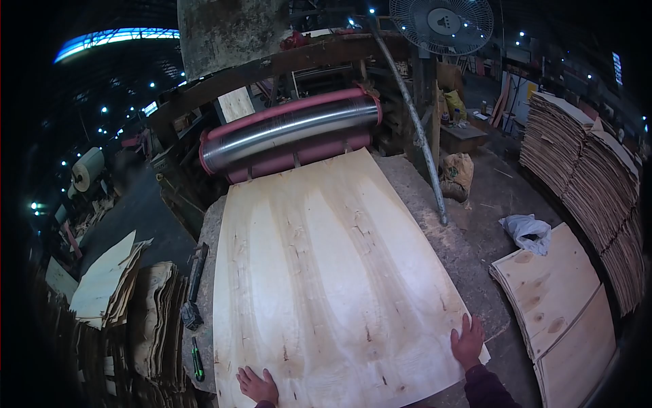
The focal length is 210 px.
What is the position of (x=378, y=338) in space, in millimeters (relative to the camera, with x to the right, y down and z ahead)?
(114, 383, 515)

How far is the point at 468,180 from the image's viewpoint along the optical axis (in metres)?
1.747

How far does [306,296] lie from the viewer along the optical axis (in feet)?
2.146

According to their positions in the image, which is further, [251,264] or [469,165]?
[469,165]

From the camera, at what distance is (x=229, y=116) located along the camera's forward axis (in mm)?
3866

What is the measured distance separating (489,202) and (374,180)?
187.9 cm

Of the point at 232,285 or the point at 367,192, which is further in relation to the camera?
the point at 367,192

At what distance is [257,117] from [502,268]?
2.042m

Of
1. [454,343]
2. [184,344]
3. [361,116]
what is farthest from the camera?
[361,116]

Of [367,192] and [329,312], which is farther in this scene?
[367,192]

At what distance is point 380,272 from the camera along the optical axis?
0.681 metres

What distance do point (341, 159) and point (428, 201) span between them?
1.831 ft

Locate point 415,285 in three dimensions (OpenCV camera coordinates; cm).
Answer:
(25.2, 25.7, 62.6)

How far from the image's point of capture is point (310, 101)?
45.75 inches

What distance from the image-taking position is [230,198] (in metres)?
1.094

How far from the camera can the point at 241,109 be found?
13.288ft

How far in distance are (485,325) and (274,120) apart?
1.377m

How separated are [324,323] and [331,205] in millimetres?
533

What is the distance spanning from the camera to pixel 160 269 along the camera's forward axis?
100.1 centimetres

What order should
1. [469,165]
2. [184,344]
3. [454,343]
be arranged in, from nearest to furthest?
[454,343] → [184,344] → [469,165]

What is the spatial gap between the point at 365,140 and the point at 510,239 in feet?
5.917

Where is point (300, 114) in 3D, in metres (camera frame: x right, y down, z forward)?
(-0.224, -0.544, 1.118)

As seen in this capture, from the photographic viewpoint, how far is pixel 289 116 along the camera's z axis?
1101mm
